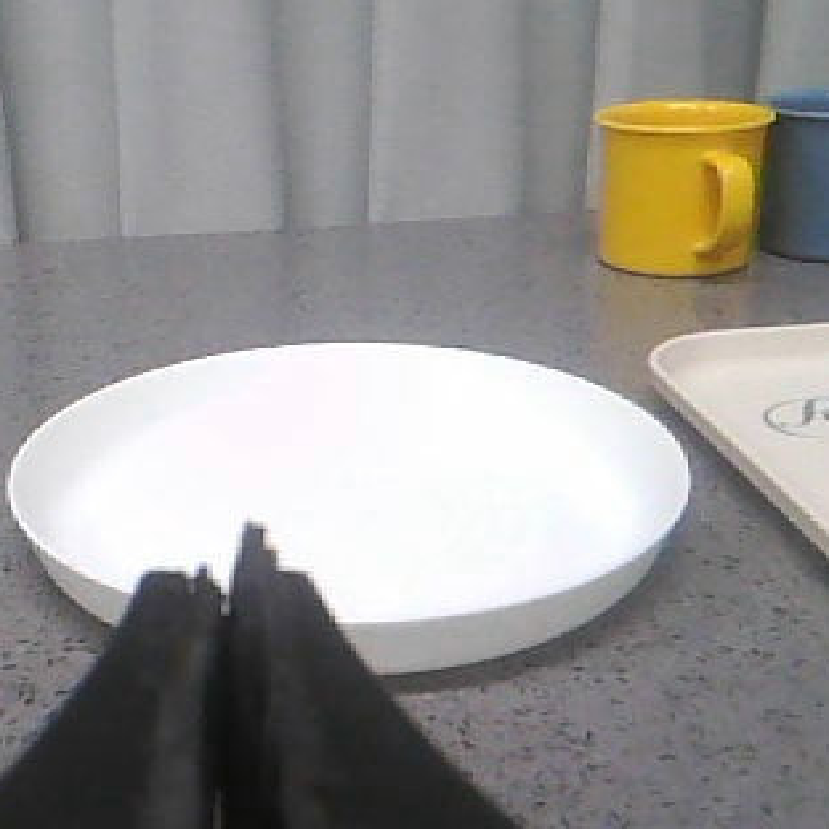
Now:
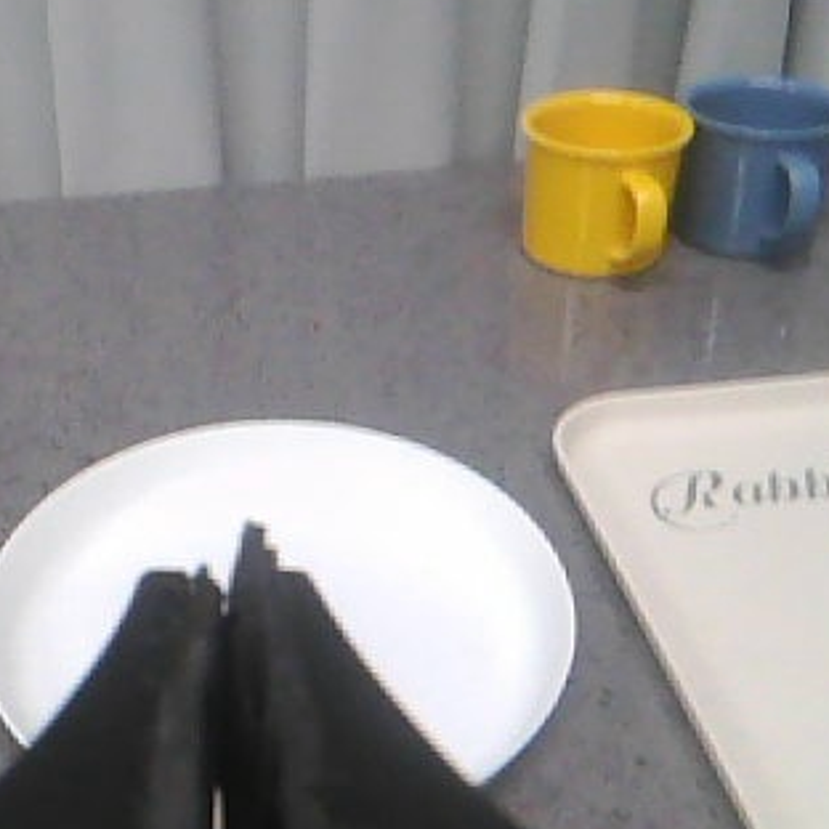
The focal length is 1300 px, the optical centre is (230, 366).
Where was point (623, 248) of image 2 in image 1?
[708, 235]
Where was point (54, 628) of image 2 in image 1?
[94, 511]
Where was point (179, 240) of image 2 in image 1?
[240, 264]
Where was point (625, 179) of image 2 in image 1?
[708, 157]
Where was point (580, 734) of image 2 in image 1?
[704, 592]
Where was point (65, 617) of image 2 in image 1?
[106, 504]
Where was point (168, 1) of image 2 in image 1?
[232, 34]
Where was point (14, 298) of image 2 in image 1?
[68, 303]
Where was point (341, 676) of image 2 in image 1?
on the gripper
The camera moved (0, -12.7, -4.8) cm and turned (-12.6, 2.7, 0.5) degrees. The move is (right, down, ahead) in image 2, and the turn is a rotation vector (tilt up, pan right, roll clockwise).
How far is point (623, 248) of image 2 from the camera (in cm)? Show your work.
Match in image 1: (708, 235)
Lens distortion: small
With the camera's turn undone = (708, 235) rotated by (12.6, -2.7, -0.5) degrees = (658, -65)
Shift in y = -65 - 248 = -313 px
Pixels from centre = -65 - 366 = -431 px
Depth = (focal length * move down - pixels from centre * move ahead) / shift = (1300 * (-12.7) - (-431) * (-4.8)) / (-313) = (-16510 - 2068.8) / (-313) = -18578.8 / (-313) = 59.4 cm
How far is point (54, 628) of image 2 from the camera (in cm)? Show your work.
Match in image 1: (94, 511)
Lens distortion: small
With the camera's turn undone = (94, 511) rotated by (12.6, -2.7, -0.5) degrees = (32, 225)
Shift in y = 225 - 628 = -403 px
Pixels from centre = 225 - 366 = -141 px
Depth = (focal length * move down - pixels from centre * move ahead) / shift = (1300 * (-12.7) - (-141) * (-4.8)) / (-403) = (-16510 - 676.8) / (-403) = -17186.8 / (-403) = 42.6 cm
